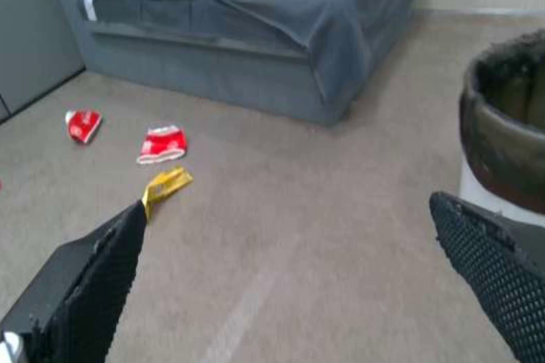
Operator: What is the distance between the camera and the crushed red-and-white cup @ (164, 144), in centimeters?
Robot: 106.7 centimeters or so.
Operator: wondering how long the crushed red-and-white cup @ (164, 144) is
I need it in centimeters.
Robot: 14.7 centimeters.
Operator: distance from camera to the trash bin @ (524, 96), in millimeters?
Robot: 554 millimeters.
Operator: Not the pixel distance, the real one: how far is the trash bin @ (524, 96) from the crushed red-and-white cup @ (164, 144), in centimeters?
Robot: About 90.4 centimeters.
